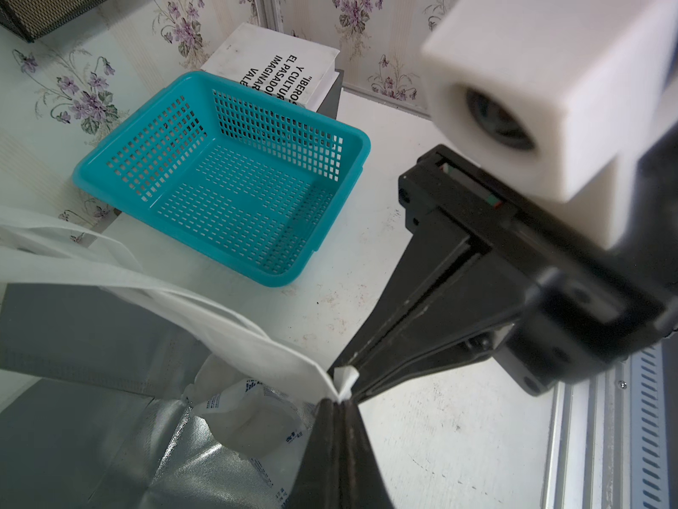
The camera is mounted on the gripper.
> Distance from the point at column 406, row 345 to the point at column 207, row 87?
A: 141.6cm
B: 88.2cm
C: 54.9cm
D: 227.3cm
C
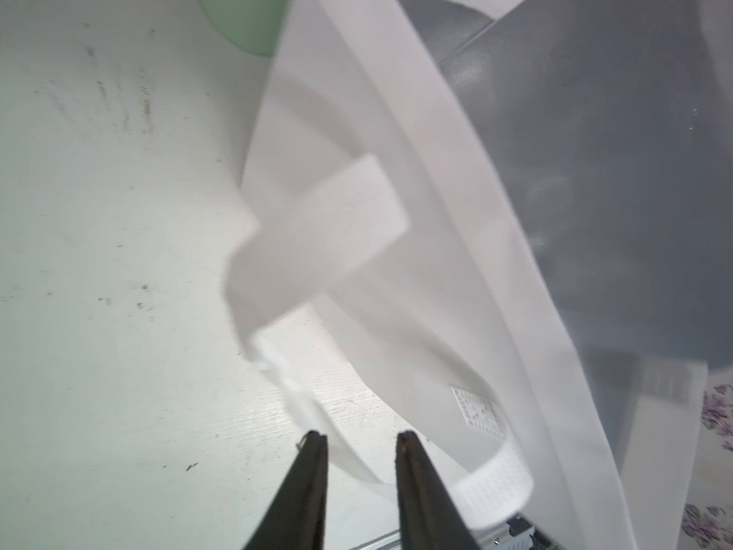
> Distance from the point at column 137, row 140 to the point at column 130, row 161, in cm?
1.7cm.
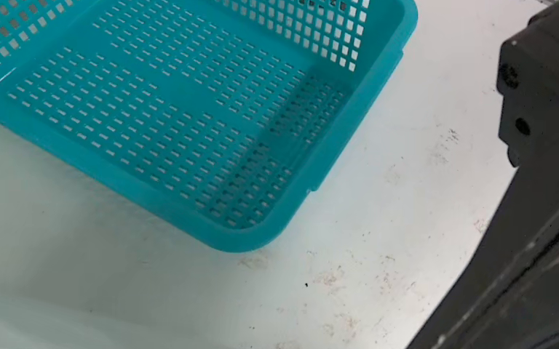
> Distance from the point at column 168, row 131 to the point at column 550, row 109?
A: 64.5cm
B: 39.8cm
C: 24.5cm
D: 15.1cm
B
